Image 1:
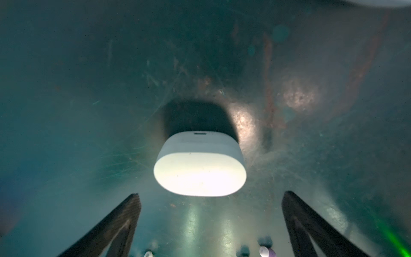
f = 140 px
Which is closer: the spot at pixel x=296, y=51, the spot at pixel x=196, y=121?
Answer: The nearer one is the spot at pixel x=296, y=51.
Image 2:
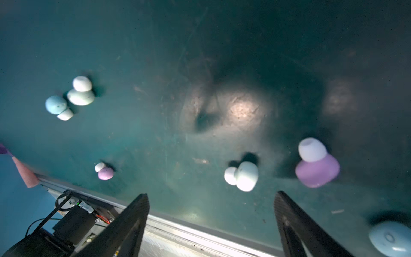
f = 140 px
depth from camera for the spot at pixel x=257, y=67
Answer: It's about 74 mm away.
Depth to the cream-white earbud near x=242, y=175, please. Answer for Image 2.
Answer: Somewhere near 100 mm.
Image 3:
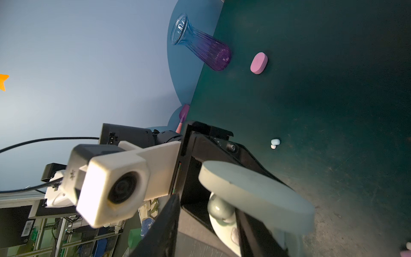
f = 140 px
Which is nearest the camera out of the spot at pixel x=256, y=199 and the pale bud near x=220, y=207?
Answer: That's the spot at pixel x=256, y=199.
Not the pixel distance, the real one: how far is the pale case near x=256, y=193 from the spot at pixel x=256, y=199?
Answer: 2 mm
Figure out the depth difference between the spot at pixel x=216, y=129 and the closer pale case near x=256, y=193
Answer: Roughly 95 mm farther from the camera.
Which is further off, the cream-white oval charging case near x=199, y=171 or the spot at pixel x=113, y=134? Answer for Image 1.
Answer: The spot at pixel x=113, y=134 is farther.
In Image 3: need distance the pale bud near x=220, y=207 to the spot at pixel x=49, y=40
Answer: ~694 mm
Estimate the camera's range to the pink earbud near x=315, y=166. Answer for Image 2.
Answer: 76 mm or so.
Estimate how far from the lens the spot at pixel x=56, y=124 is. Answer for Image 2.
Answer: It's 198 mm away.
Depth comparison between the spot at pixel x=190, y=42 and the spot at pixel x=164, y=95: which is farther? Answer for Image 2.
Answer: The spot at pixel x=164, y=95 is deeper.
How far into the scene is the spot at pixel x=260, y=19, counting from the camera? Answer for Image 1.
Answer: The spot at pixel x=260, y=19 sits about 69 mm away.
